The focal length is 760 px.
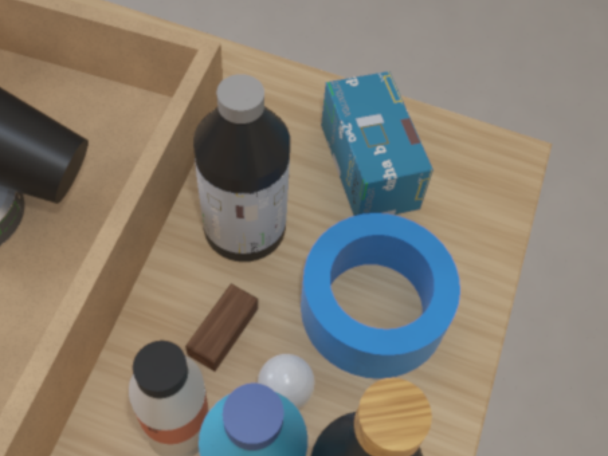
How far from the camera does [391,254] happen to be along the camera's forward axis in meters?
0.587

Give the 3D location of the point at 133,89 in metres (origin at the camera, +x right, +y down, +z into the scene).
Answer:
(-0.154, -0.125, 0.683)

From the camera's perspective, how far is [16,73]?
2.249ft

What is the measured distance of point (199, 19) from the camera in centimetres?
193.4

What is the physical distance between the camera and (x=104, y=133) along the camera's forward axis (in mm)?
656

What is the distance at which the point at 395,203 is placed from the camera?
0.614 metres

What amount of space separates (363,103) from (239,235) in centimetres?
15.2

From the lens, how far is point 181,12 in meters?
1.943

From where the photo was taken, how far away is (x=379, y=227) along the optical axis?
569 millimetres

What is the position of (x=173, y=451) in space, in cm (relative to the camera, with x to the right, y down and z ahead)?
(-8.5, 14.6, 50.1)

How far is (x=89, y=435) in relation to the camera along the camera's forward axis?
1.733ft

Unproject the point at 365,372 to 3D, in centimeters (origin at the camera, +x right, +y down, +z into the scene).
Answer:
(4.5, 10.4, 54.9)

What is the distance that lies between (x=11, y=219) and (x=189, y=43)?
19.7cm

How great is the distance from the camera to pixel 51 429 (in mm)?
508
